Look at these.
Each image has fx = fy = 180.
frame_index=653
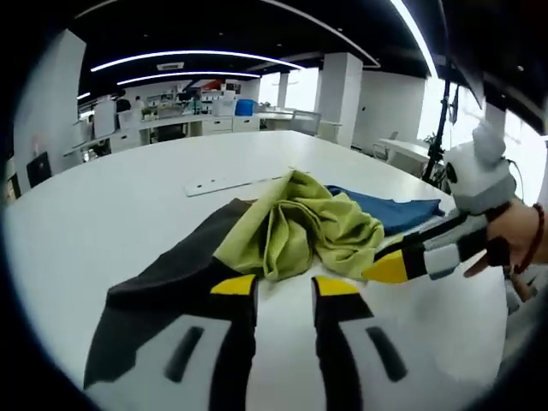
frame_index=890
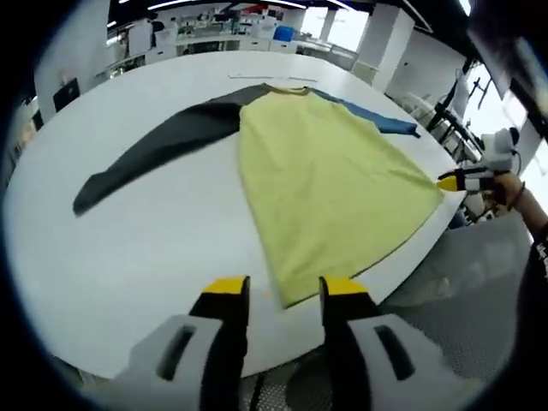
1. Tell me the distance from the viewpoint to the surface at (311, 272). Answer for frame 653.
18.4 centimetres
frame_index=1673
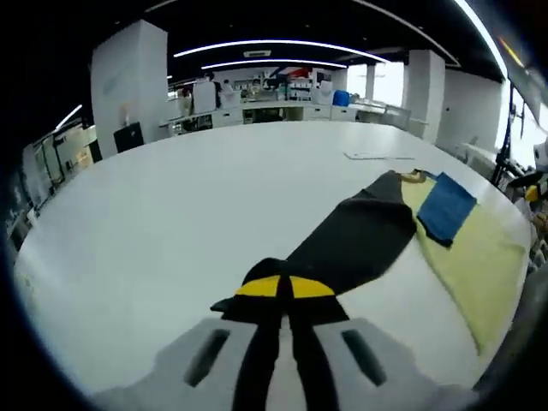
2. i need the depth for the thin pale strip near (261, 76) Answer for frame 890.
44.7 centimetres
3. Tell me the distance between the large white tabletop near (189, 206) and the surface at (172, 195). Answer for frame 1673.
7.6 centimetres
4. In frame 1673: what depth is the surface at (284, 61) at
516.6 centimetres
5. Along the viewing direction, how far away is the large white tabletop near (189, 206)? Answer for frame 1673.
31.2 centimetres
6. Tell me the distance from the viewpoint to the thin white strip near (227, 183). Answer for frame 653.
34.9 centimetres
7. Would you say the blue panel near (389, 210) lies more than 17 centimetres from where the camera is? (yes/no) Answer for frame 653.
yes
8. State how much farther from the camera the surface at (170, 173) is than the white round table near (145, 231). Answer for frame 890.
4.7 centimetres
